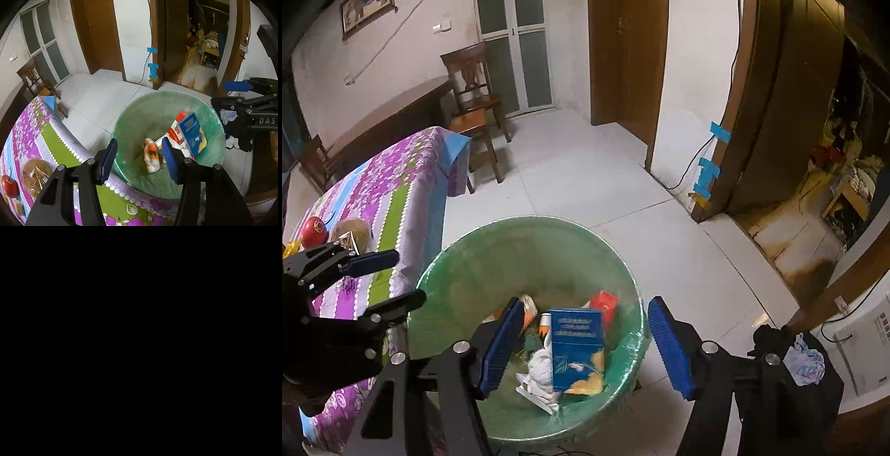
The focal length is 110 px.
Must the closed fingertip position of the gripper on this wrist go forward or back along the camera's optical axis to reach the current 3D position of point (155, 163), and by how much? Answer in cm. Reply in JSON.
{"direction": "forward", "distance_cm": 12.0}

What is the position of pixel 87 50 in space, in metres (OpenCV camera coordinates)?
(-0.954, -1.164, 1.490)

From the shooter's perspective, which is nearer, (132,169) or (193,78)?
(132,169)

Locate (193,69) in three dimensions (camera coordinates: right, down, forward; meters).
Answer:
(1.042, -0.879, 1.739)

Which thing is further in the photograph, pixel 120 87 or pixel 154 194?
pixel 120 87

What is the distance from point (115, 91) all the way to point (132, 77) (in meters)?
0.320

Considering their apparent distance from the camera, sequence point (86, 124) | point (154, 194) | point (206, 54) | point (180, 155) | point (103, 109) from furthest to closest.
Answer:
point (206, 54)
point (103, 109)
point (86, 124)
point (154, 194)
point (180, 155)

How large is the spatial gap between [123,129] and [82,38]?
1944mm

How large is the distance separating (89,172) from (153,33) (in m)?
1.158

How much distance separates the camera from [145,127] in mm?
315

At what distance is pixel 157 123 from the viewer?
0.330 metres

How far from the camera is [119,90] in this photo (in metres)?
1.451

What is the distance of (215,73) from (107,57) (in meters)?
2.132

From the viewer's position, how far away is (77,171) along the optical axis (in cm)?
6.3

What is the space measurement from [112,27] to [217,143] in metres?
1.680

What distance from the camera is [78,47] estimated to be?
1.406 metres

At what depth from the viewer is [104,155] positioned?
0.273 feet

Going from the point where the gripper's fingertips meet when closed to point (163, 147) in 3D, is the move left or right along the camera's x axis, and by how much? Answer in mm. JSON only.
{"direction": "right", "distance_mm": 27}

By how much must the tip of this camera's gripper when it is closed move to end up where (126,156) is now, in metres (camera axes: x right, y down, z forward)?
(-0.026, 0.045, 0.065)

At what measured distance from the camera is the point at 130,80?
59.78 inches

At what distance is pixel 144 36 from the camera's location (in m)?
0.896

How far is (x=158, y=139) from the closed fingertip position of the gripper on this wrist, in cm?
21.3

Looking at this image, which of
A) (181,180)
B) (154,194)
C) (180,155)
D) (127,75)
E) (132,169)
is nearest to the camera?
(181,180)

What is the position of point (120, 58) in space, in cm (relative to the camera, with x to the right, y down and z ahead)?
(-26.2, -76.0, 128.4)

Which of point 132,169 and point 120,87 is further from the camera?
point 120,87

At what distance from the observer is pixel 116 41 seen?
3.548 feet

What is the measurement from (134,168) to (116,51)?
1.708 metres
